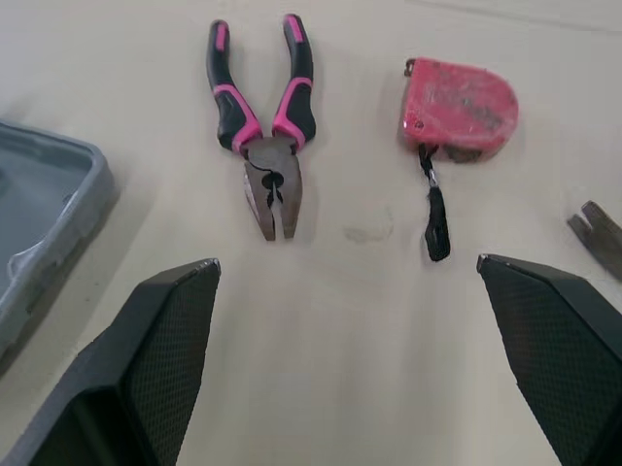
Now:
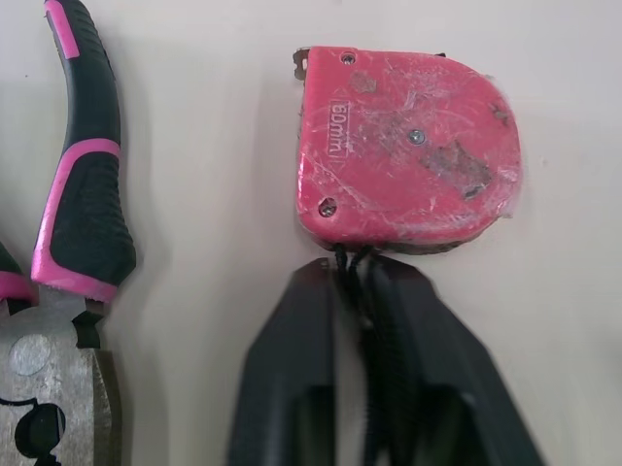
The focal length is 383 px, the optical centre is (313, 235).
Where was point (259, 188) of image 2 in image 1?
[378, 119]
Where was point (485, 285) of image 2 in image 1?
[488, 182]
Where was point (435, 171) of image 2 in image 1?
[474, 116]
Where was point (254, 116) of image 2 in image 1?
[380, 88]
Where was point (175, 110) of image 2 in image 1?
[339, 77]
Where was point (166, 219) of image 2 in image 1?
[329, 123]
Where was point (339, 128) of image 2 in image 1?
[429, 93]
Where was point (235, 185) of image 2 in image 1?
[366, 115]
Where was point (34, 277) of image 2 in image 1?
[276, 122]
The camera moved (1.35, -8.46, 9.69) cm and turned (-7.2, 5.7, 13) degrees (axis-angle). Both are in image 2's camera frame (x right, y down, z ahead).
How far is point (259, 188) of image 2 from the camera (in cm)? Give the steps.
Match in image 1: (378, 119)
Lens distortion: small
With the camera's turn undone = (378, 119) rotated by (7.2, -5.7, -13) degrees = (307, 58)
Disparity in y = 58 - 188 = -130 px
Pixels from centre = 58 - 235 = -177 px
Depth = (focal length * move down - pixels from centre * move ahead) / disparity = (383 * (-8.46) - (-177) * 9.69) / (-130) = (-3240.18 - (-1715.13)) / (-130) = -1525.05 / (-130) = 11.7 cm
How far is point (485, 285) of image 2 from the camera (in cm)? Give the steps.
Match in image 1: (488, 182)
Lens distortion: small
With the camera's turn undone = (488, 182) rotated by (7.2, -5.7, -13) degrees = (427, 101)
Disparity in y = 101 - 285 = -184 px
Pixels from centre = 101 - 235 = -134 px
Depth = (focal length * move down - pixels from centre * move ahead) / disparity = (383 * (-8.46) - (-134) * 9.69) / (-184) = (-3240.18 - (-1298.46)) / (-184) = -1941.72 / (-184) = 10.6 cm
